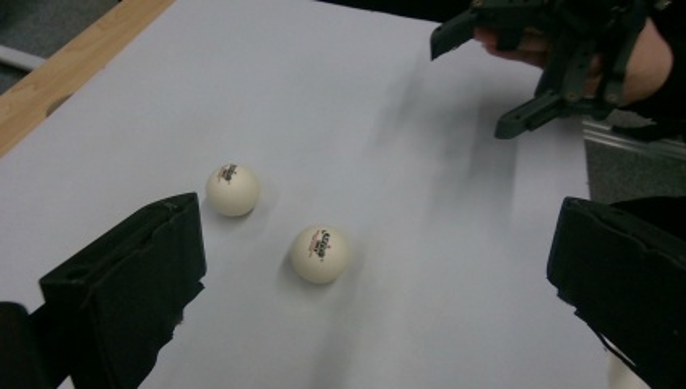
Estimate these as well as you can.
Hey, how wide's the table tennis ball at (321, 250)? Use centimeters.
4 centimeters
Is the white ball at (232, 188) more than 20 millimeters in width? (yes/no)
Yes
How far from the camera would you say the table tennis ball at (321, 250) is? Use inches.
9 inches
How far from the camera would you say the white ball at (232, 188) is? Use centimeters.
25 centimeters
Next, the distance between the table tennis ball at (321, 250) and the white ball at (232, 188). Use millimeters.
82 millimeters
